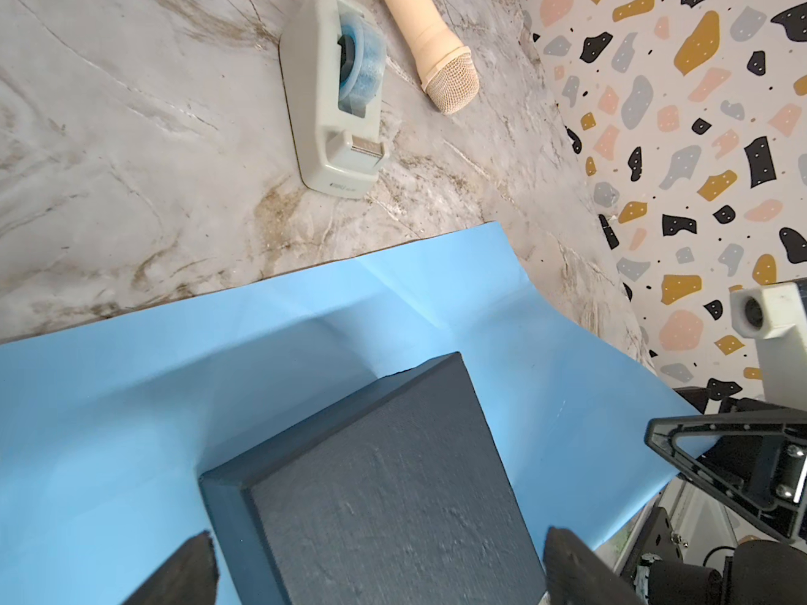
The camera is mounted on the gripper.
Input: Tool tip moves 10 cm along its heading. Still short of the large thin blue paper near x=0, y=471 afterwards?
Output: No.
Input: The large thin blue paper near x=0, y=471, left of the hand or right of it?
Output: left
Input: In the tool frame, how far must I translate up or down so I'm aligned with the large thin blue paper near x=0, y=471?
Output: Down 3.1 cm.
